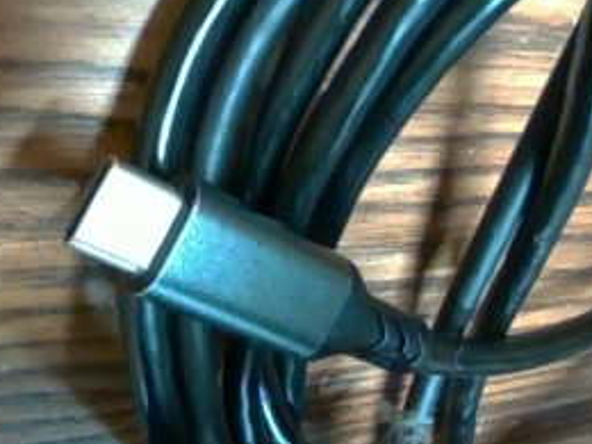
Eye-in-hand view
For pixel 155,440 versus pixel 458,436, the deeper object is pixel 458,436.
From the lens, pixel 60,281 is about 83mm away.
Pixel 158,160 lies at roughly 75mm from the camera.
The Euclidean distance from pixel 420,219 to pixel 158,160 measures 39mm.
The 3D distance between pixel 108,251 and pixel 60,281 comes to 22mm.
